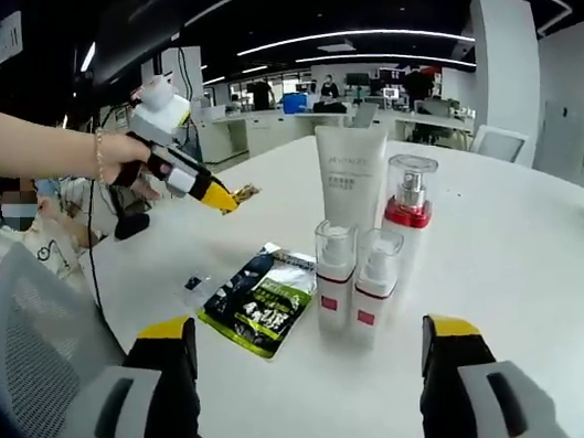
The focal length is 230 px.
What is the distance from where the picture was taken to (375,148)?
170 millimetres

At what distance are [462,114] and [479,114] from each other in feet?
8.39

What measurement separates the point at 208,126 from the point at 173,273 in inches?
144.37

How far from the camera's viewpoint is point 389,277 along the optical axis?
15.1cm

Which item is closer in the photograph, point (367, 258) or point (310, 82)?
point (367, 258)

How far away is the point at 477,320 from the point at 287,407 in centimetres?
22.4

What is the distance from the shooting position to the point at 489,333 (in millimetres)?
164

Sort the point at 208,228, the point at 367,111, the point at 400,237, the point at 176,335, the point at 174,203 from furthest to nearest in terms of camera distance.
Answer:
the point at 367,111, the point at 174,203, the point at 208,228, the point at 400,237, the point at 176,335

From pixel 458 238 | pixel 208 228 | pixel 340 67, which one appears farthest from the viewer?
pixel 340 67

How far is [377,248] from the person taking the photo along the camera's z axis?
0.15 meters

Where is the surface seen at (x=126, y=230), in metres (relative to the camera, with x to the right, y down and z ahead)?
(-0.389, 0.026, 0.447)

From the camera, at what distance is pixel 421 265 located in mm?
286

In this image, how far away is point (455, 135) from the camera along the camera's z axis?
2.54 metres

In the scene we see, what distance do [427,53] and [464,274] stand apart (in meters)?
6.41

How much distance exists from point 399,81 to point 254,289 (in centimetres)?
538.8

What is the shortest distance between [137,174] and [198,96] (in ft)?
14.07

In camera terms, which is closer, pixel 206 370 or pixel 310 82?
pixel 206 370

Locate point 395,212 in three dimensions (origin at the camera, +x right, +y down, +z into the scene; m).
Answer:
(0.082, -0.005, 0.172)

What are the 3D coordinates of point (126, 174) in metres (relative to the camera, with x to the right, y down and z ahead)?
(-0.225, -0.058, 0.254)

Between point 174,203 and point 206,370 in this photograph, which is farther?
point 174,203

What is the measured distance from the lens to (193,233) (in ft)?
1.42

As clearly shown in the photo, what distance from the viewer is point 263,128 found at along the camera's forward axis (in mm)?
2834

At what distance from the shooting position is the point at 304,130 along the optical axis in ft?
9.02
